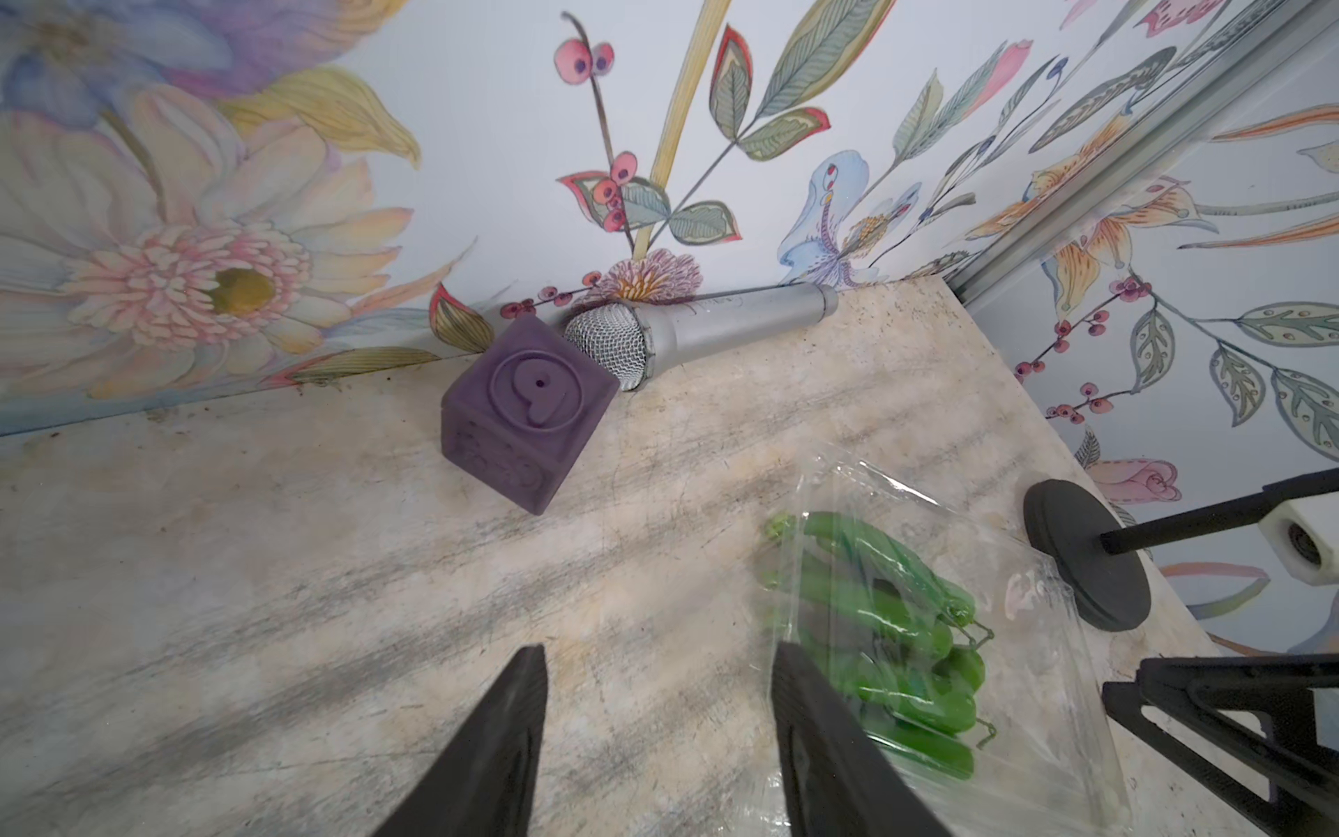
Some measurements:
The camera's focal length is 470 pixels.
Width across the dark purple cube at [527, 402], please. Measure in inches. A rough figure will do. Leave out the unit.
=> 2
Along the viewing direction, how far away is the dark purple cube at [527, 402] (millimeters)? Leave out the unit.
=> 196
